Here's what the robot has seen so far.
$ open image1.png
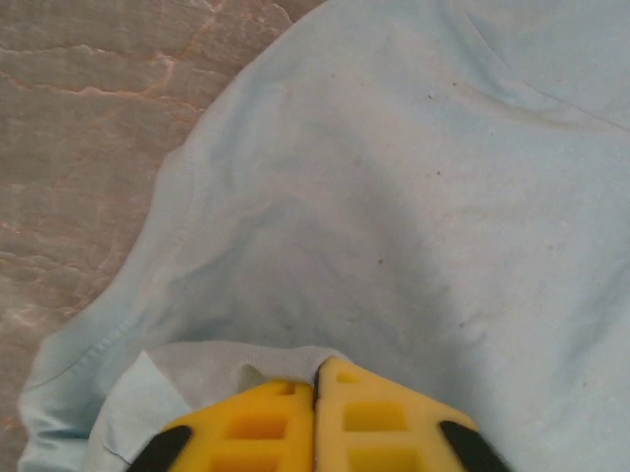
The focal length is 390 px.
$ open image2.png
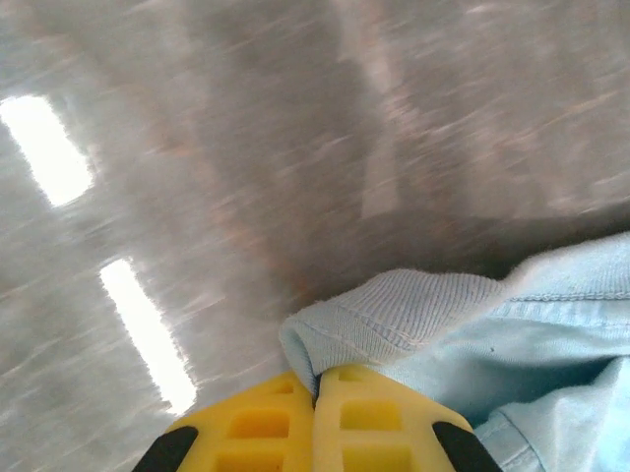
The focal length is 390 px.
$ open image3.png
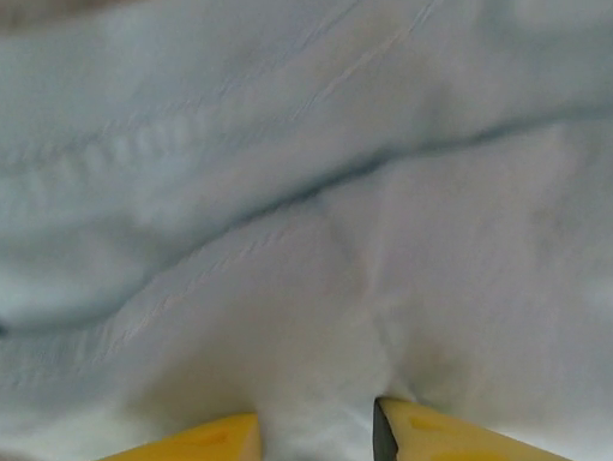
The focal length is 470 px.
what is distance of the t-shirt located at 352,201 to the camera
About 8.6 cm from the camera.
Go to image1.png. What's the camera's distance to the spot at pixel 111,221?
20.6 cm or so.
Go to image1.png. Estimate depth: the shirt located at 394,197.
Somewhere near 20.0 cm.
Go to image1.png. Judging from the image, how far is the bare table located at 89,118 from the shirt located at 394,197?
Best guess: 16.7 cm.
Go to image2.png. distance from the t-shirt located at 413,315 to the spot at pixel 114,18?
Somewhere around 8.6 cm.
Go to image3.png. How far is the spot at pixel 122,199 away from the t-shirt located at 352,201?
approx 4.3 cm
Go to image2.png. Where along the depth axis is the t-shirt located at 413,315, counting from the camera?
8.7 cm, roughly.
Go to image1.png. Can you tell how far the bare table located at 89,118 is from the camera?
It's about 20.5 cm away.
